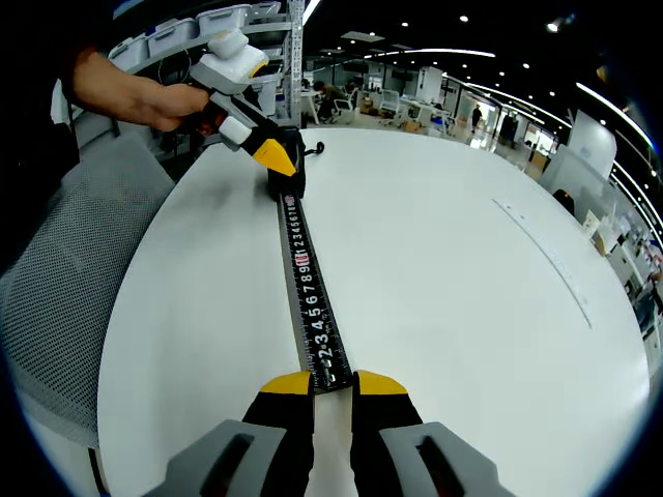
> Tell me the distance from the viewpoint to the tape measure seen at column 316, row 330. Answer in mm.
131 mm.
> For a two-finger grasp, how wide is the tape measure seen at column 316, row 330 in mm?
26 mm.
